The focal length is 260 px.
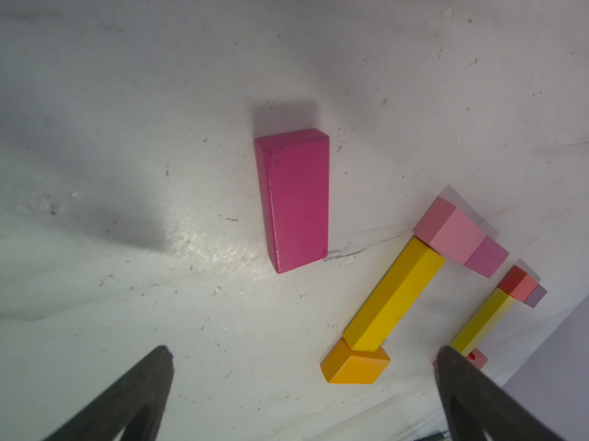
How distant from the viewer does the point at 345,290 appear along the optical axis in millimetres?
184

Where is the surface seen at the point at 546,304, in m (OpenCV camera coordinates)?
(0.427, 0.133, 0.432)

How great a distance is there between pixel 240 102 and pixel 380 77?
0.07m

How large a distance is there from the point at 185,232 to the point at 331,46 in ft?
0.31

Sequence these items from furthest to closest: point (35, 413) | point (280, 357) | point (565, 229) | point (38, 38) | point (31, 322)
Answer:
1. point (565, 229)
2. point (280, 357)
3. point (35, 413)
4. point (31, 322)
5. point (38, 38)

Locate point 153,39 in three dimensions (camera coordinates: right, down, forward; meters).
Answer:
(-0.044, -0.053, 0.083)

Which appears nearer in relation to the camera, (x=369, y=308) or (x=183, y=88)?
(x=183, y=88)

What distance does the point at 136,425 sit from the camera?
0.278ft

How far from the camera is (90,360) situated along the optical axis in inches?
5.18

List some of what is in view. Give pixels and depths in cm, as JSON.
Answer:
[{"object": "table", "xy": [100, 102], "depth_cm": 8.6}, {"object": "loose magenta block", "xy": [294, 200], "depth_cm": 11.3}]

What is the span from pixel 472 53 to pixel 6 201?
205 millimetres

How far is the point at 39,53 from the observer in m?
0.08

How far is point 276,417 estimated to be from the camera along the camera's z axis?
23.0cm

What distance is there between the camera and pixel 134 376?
0.08 metres

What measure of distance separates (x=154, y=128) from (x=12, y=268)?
70 mm

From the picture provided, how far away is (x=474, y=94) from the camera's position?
0.475 ft

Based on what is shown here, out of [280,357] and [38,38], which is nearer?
[38,38]

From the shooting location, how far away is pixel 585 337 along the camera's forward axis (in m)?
0.56
